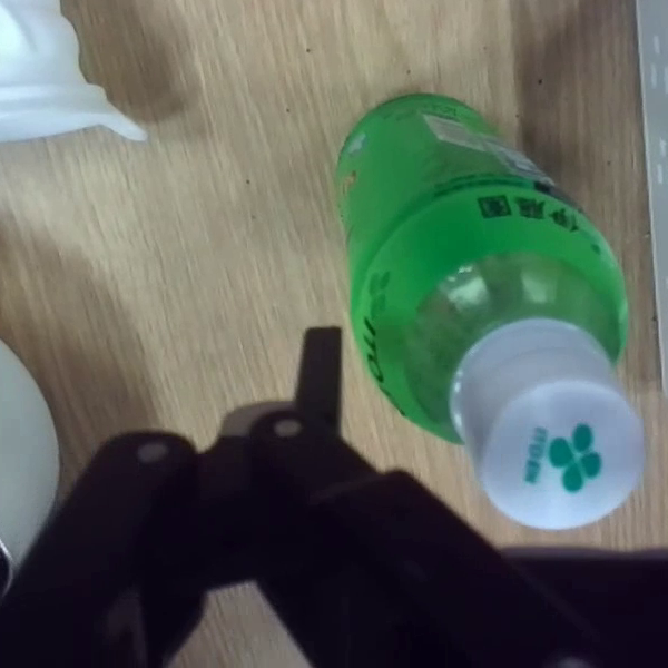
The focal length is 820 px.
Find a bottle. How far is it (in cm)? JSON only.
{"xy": [488, 280], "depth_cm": 17.2}
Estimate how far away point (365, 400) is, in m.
0.382
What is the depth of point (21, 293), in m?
0.353
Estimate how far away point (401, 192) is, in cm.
21.3
